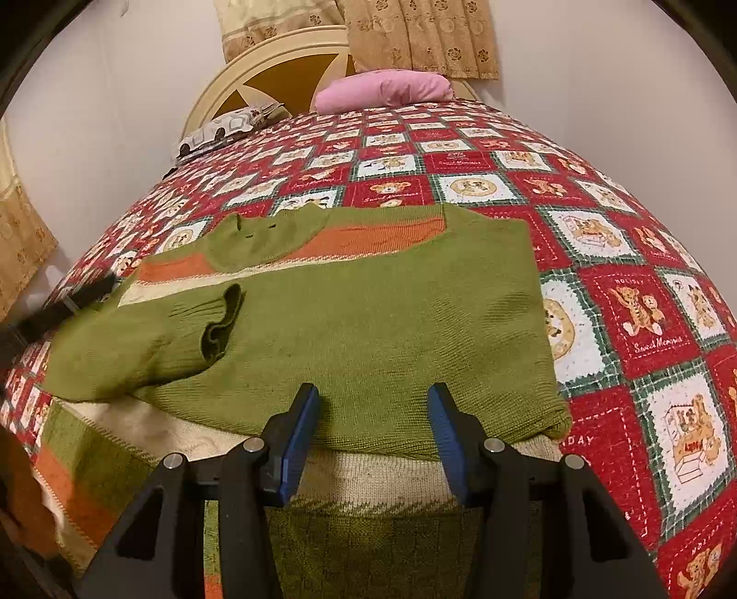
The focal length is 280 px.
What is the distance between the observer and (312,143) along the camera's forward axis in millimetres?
539

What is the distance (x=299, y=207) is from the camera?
11.11 inches

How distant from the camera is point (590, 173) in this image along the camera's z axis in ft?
0.99

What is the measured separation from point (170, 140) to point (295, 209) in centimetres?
190.2

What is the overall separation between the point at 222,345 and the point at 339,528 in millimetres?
124

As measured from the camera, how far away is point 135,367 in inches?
5.38

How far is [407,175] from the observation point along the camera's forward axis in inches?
12.09

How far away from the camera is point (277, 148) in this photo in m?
0.58

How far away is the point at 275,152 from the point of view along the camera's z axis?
54.7cm

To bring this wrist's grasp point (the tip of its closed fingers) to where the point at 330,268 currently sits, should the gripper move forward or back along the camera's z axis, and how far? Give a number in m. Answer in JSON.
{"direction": "forward", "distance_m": 0.061}

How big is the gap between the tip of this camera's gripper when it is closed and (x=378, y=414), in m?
0.01

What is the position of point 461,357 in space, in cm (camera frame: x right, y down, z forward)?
(4.2, 1.8, 12.7)

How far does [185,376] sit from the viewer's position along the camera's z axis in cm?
14.6

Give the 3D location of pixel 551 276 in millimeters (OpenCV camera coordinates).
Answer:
(122, -29, 164)

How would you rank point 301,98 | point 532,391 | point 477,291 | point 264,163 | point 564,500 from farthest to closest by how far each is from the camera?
point 301,98, point 264,163, point 477,291, point 532,391, point 564,500

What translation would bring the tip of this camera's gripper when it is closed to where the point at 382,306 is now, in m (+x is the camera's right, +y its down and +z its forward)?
(0.005, -0.043, 0.026)

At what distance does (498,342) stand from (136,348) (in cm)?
22.2

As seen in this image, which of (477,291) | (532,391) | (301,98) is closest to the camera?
(532,391)

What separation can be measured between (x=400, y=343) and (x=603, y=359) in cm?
11.6

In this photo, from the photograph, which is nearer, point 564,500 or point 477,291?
point 564,500

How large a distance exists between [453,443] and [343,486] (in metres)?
0.05

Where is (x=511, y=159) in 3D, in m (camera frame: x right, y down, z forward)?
(0.203, -0.230, 0.327)

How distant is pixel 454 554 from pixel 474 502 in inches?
1.68

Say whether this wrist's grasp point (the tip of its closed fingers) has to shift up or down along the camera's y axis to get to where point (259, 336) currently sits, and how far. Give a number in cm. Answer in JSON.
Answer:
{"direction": "up", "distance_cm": 2.6}

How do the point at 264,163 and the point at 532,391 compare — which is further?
the point at 264,163

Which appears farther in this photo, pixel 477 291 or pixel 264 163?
pixel 264 163

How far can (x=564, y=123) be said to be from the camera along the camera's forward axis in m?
1.13
